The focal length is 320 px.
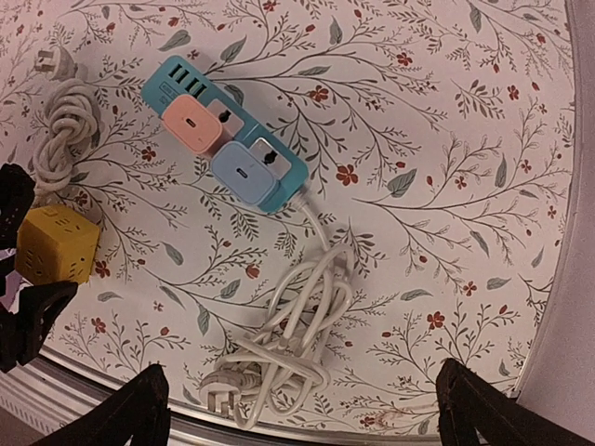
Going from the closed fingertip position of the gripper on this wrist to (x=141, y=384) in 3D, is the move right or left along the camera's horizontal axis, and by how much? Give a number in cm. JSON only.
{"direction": "left", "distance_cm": 4.8}

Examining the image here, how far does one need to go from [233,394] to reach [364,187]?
0.206 meters

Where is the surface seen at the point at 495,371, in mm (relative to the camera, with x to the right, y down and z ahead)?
(221, 168, 282)

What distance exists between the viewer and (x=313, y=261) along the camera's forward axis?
271 millimetres

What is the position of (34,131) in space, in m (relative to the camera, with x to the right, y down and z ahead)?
(-0.297, -0.101, 0.261)

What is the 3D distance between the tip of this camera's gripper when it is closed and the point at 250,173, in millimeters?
135

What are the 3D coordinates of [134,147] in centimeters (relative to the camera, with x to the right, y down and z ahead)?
(-15.4, -6.9, 26.5)

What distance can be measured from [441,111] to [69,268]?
363 millimetres

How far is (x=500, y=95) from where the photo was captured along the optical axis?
0.264 metres

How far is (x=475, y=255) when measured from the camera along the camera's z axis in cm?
27.4

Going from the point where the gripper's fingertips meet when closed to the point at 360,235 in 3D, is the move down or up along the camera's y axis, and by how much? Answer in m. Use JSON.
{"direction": "up", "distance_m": 0.040}

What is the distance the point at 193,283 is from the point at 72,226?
0.123m

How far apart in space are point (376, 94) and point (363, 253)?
0.142 meters

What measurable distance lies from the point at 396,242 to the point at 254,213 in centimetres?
12.7

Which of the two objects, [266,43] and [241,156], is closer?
[241,156]

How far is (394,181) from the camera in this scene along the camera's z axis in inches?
10.58

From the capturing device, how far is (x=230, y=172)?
19.5 centimetres

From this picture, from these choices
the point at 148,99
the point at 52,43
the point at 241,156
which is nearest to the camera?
the point at 241,156

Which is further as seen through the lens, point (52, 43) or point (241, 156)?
point (52, 43)

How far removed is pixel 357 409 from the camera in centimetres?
28.3

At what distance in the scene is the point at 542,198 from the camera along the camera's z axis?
27.1 cm

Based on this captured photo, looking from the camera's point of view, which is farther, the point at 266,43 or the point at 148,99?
the point at 266,43

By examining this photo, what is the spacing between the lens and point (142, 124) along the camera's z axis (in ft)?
0.864

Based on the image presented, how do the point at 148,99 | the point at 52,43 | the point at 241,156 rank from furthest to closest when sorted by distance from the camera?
the point at 52,43
the point at 148,99
the point at 241,156

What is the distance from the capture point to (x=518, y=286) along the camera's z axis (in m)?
0.276

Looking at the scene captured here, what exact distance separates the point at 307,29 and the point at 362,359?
31.4 cm

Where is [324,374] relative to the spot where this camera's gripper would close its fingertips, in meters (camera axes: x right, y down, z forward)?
(0.021, 0.077, 0.154)
